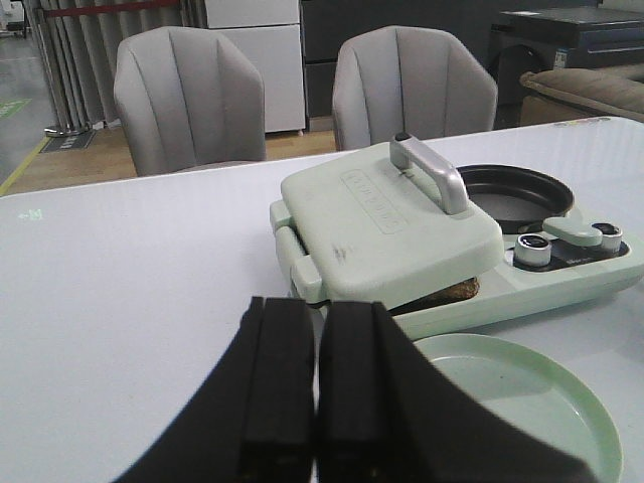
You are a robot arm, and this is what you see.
i need the depth for the spot at (411,98)
(in centimetres)
Approximately 147.6 centimeters.
Of the two, the spot at (569,115) and the spot at (184,209), which is closest to the camera?
The spot at (184,209).
How far is the spot at (619,443) from where the picture was taken? (in centimetres)
Approximately 35.2 centimeters.
which of the spot at (622,301) and the spot at (127,55) does the camera see from farther away
The spot at (127,55).
